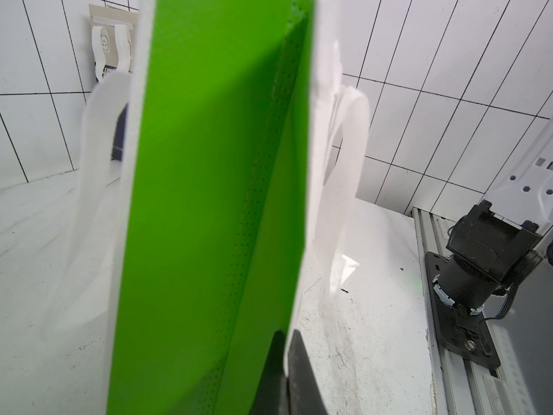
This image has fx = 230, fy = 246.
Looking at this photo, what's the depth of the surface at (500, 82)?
Approximately 45.4 cm.
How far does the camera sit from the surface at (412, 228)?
Approximately 52.4 cm.
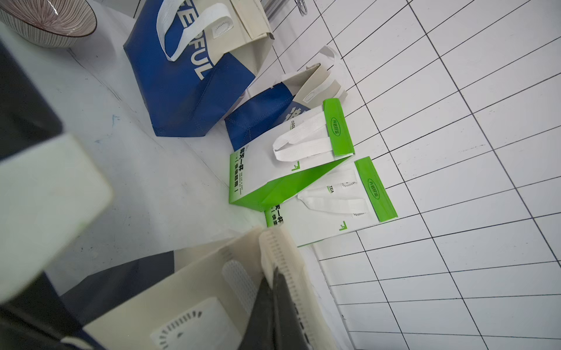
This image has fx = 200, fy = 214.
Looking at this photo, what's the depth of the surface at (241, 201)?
Approximately 42.0 cm.
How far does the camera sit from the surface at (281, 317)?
Approximately 6.7 cm.
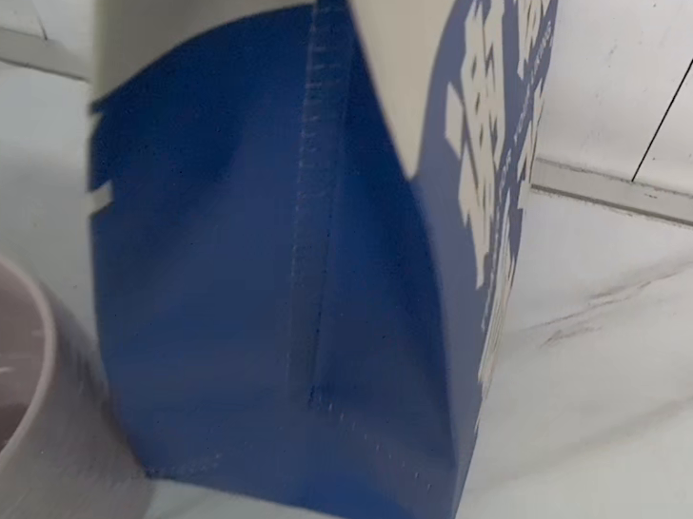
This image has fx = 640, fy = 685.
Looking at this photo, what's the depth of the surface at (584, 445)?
Approximately 26.0 cm.
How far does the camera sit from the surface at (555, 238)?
Approximately 31.3 cm.
